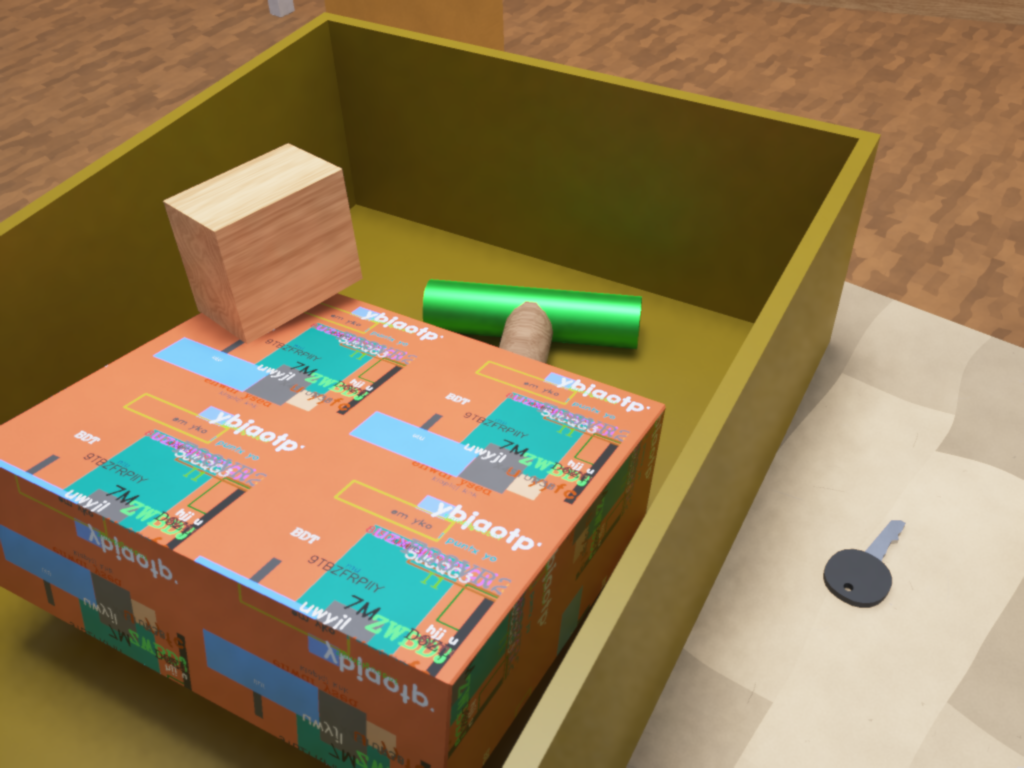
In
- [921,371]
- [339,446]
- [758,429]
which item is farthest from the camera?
[921,371]

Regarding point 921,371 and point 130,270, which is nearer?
point 130,270

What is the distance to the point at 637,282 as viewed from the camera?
0.56 meters

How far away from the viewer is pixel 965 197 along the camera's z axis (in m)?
2.02

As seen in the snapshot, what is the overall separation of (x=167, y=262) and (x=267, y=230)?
4.66 inches

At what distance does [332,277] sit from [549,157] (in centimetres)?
15.4

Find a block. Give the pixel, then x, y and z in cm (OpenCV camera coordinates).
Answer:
[266, 240], at (-9.8, -5.7, 40.8)

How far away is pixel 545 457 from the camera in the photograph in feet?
1.22

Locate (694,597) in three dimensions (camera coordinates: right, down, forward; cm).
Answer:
(6.9, 8.0, 38.7)

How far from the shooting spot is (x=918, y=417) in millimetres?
491

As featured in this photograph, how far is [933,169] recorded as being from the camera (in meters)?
2.10

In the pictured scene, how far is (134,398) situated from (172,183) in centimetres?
14.5

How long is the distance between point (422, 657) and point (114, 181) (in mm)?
279

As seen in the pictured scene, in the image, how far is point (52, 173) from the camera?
2.18 meters

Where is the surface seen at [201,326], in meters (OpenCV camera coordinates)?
(-0.131, -0.024, 0.433)

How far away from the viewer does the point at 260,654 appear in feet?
1.05

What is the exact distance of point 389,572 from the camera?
31.7 cm

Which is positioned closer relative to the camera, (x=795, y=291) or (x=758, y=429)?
(x=795, y=291)
